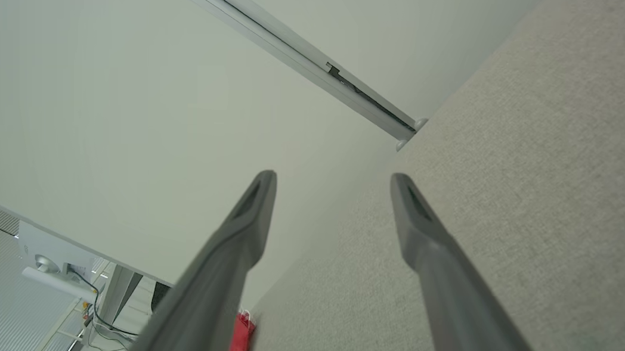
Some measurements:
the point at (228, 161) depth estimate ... 82.7 cm
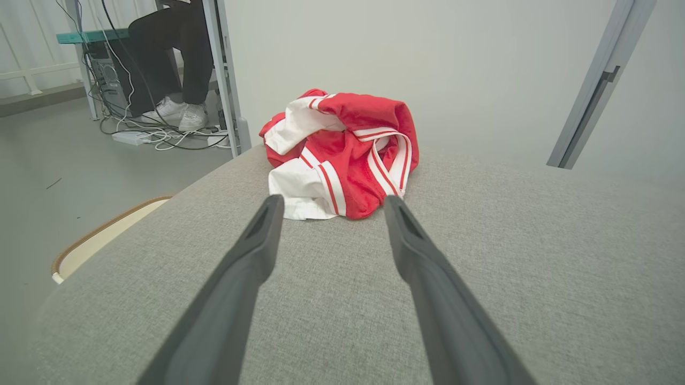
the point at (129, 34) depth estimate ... 145.2 cm
